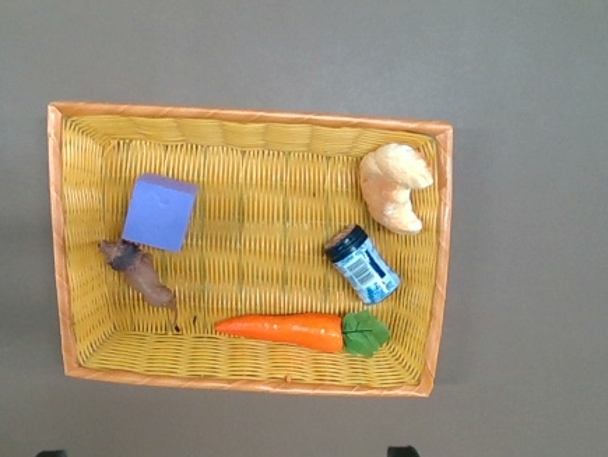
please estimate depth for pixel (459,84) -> It's 593 mm away.
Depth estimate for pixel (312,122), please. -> Approximately 522 mm.
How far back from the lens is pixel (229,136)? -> Maybe 552 mm.
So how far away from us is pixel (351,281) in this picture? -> Approximately 578 mm.
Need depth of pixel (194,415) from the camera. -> I'd say 617 mm.
